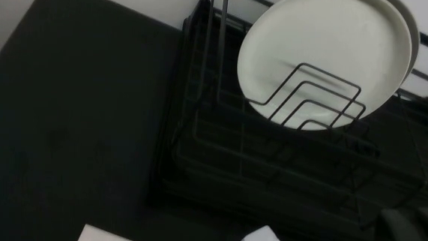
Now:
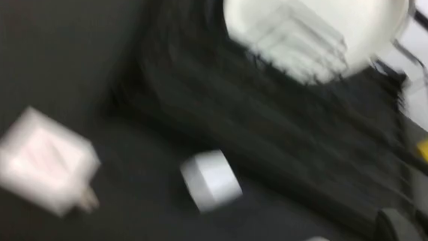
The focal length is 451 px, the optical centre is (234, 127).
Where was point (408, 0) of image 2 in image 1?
[414, 38]
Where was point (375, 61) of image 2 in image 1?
[400, 92]
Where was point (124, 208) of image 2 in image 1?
out of view
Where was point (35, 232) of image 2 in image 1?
out of view
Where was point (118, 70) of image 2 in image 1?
[152, 156]
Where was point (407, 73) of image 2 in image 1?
out of view
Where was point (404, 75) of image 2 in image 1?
out of view
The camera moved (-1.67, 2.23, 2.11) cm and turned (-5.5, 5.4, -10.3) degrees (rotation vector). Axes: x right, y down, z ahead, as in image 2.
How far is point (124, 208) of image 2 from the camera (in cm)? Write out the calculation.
In image 1: out of view, so can't triangulate
Depth ≈ 38.2 cm
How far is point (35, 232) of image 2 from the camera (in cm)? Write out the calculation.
In image 1: out of view, so can't triangulate
Depth ≈ 33.0 cm
